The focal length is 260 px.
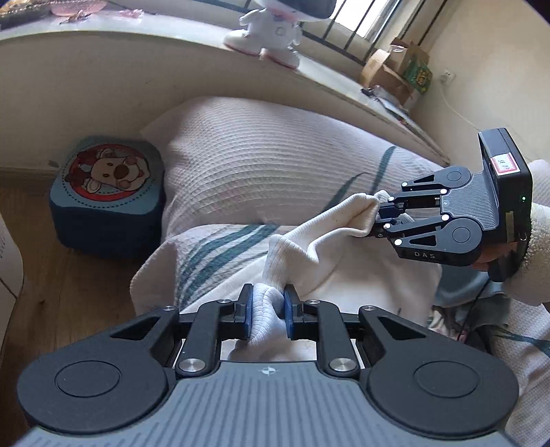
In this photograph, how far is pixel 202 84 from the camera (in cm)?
50.6

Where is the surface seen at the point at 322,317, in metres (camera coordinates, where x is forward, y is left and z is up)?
(0.088, -0.020, -0.032)

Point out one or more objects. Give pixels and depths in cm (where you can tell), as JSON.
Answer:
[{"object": "cream sweater", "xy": [329, 234]}, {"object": "waffle-weave pillow", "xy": [261, 162], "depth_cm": 36.2}, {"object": "blue stool", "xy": [107, 192], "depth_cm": 44.9}]

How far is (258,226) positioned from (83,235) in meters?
0.403

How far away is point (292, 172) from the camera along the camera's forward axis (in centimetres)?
37.3

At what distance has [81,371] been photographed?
0.154ft

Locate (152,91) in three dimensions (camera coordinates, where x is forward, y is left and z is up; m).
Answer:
(0.487, 0.264, 0.318)

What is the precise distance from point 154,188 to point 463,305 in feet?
2.143

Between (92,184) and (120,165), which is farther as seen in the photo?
(120,165)

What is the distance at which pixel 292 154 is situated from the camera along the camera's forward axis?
0.386 meters

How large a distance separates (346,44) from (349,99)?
1.981 ft

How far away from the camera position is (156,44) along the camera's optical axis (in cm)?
40.2

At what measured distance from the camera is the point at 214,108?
0.447m

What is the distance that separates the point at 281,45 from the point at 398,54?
2.371 feet

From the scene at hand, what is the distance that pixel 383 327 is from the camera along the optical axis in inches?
2.98

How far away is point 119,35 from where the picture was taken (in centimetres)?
35.6

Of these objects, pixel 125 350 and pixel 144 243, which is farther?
pixel 144 243

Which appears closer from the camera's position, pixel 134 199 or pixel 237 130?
pixel 237 130
